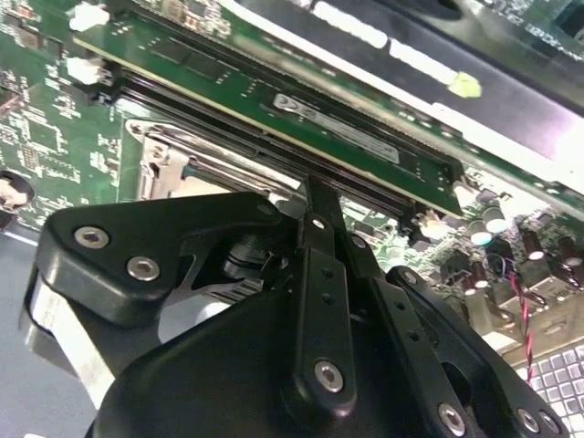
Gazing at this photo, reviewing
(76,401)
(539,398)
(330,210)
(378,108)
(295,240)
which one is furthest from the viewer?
(76,401)

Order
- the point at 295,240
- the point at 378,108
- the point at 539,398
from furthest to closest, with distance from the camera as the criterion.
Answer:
the point at 295,240, the point at 539,398, the point at 378,108

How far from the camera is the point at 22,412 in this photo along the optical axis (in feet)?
0.592

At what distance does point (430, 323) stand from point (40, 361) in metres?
0.205

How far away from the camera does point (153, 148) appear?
161 mm

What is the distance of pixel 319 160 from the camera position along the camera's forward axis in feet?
0.498

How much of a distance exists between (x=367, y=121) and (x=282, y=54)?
0.279 ft

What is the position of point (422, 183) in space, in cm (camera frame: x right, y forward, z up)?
(4.6, 12.6, 1.1)

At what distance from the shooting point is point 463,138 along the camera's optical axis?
0.210 ft

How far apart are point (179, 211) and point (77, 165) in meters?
0.127

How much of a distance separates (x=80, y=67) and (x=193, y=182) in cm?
6.4

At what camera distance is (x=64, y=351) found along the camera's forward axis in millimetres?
77

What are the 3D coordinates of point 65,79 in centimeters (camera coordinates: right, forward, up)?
(-9.6, 15.2, 5.8)

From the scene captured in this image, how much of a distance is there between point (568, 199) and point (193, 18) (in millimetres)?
123

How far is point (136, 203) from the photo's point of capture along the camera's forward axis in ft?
0.285

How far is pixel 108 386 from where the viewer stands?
6.3 centimetres

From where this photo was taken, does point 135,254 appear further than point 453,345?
No

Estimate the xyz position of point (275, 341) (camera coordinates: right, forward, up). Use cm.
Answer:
(-0.3, 7.5, -2.6)

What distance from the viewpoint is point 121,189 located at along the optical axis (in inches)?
7.62

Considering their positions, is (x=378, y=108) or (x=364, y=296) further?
(x=364, y=296)

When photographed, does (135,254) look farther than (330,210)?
No

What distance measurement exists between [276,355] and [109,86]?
12.1cm

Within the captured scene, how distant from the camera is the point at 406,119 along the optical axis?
2.43 inches
